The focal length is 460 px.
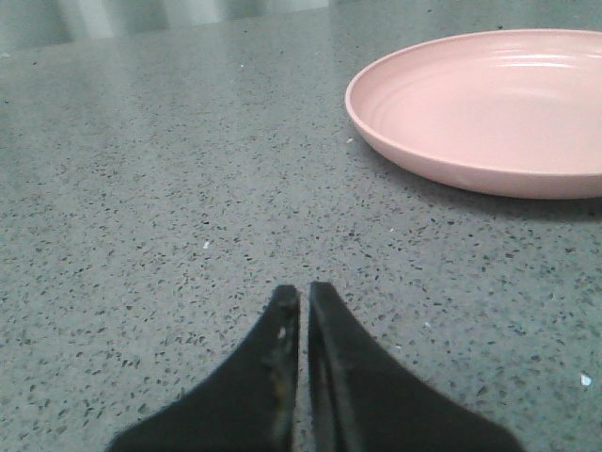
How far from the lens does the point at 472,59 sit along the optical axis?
0.330 metres

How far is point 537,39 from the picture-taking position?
318 mm

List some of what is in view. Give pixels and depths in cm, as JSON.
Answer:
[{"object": "pink plate", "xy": [489, 108], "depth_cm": 29.3}]

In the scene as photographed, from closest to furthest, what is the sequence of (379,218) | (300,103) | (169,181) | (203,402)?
(203,402) → (379,218) → (169,181) → (300,103)

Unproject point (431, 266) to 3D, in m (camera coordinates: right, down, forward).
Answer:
(0.052, 0.024, 0.187)

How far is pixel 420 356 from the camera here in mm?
153

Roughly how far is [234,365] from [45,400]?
0.115 metres

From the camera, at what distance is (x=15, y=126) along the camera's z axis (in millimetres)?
365

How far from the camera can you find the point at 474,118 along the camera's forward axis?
0.285 m

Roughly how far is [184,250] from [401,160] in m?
0.110

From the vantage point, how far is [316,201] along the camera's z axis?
9.18 inches

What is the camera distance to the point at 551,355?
0.148 m

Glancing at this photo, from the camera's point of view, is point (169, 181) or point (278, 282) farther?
point (169, 181)

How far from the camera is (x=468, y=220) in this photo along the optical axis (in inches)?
8.20

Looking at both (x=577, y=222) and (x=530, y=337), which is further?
(x=577, y=222)

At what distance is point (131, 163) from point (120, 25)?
41.4cm

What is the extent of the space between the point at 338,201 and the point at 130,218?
107 millimetres

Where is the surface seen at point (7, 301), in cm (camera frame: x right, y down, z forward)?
(-12.3, 4.0, 19.7)
